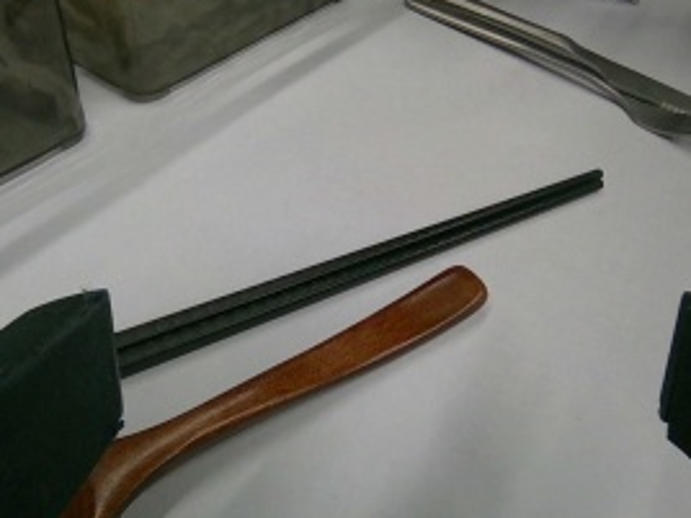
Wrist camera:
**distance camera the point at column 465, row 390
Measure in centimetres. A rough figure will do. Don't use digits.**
sixteen centimetres

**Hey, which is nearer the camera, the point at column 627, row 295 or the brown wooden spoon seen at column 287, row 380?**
the brown wooden spoon seen at column 287, row 380

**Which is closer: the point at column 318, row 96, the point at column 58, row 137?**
the point at column 58, row 137

